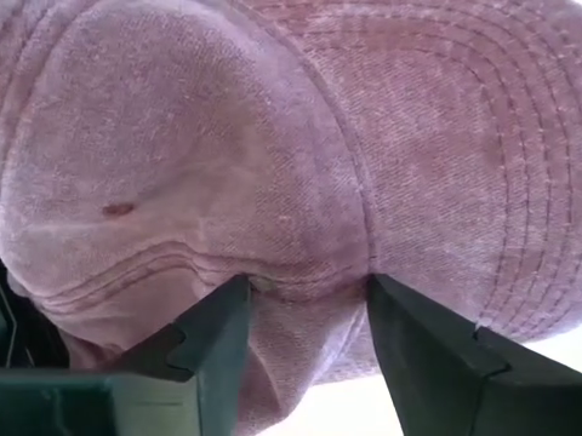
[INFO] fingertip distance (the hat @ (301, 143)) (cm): 4.0
